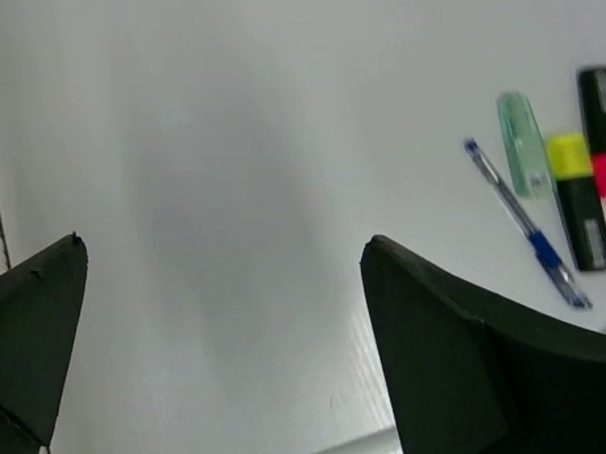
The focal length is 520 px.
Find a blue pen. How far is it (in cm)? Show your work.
Position in the image: (550, 261)
Edge pixels: (467, 139), (582, 308)
Size in pixels = sqrt((582 - 467)**2 + (308 - 139)**2) = 204 px
Physical size ~ 15.0 cm
Distance from the camera = focal length * physical size / size in pixels = 520 * 15.0 / 204 = 38.2 cm
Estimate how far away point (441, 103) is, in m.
0.427
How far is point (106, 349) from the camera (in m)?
0.431
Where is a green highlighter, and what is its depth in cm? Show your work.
Position in the image: (530, 169)
Edge pixels: (513, 92), (536, 197)
Size in pixels = sqrt((536 - 513)**2 + (197 - 92)**2) = 107 px
Physical size ~ 8.7 cm
Distance from the camera = focal length * physical size / size in pixels = 520 * 8.7 / 107 = 42.3 cm
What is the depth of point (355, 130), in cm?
43.4
